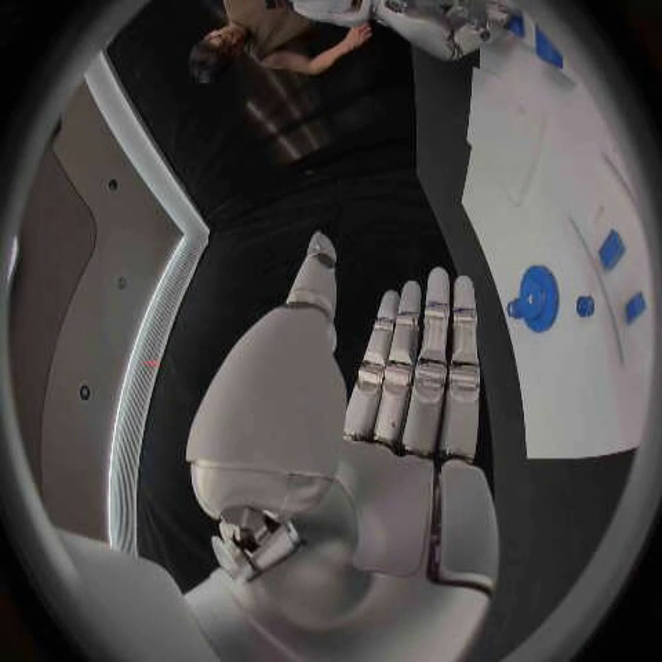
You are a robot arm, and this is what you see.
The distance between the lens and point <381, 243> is 31.7 in.
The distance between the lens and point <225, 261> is 47.7 in.
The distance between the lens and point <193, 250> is 54.2 in.
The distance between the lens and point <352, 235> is 34.5 in.
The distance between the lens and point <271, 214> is 47.4 in.
